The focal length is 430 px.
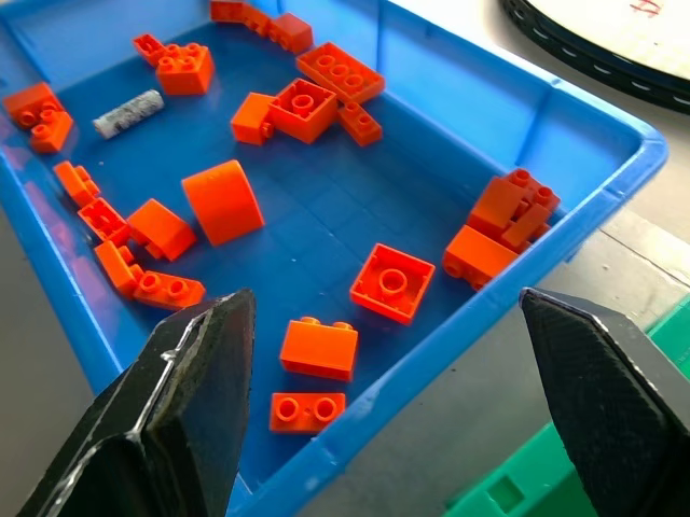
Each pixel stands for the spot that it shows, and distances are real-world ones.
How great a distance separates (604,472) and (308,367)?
122mm

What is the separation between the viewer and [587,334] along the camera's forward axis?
74mm

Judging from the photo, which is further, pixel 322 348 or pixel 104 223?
pixel 104 223

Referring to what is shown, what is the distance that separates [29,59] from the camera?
0.291 meters

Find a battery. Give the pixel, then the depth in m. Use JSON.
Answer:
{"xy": [128, 113], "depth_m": 0.276}

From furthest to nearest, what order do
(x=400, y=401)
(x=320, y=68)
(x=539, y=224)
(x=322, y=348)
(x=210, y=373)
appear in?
(x=320, y=68) → (x=539, y=224) → (x=322, y=348) → (x=400, y=401) → (x=210, y=373)

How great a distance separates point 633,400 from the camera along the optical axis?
0.206 feet

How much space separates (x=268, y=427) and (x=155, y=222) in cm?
12.0

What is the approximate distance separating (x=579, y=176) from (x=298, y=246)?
0.145 meters

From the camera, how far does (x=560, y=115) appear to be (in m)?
0.201

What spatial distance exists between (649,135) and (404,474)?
0.174 meters

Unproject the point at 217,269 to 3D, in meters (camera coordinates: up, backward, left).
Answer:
(-0.006, -0.219, 0.064)

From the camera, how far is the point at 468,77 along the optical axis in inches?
9.04

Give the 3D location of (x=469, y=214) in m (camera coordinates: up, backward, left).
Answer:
(0.024, -0.227, -0.069)

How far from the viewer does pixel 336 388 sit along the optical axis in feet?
0.597

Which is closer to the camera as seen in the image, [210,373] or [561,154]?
[210,373]

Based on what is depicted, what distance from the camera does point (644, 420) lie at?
0.199 feet

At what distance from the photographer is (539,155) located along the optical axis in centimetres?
22.0
